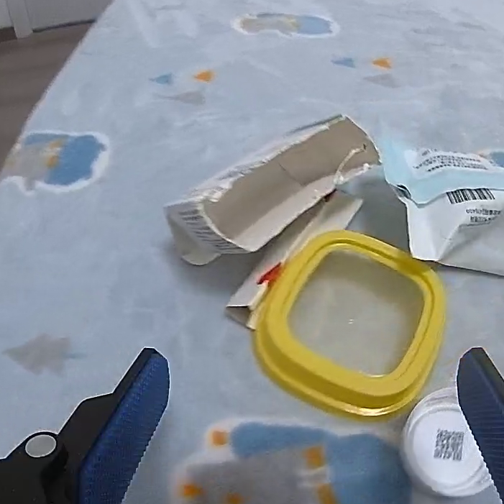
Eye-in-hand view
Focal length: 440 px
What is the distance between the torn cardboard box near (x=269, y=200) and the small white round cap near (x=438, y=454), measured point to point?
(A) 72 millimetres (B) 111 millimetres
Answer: (B)
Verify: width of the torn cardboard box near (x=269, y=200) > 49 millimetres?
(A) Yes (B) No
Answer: (B)
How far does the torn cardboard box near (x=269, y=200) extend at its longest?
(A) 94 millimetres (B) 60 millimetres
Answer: (A)
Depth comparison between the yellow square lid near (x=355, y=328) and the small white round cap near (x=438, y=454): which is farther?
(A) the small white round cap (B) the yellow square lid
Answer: (B)
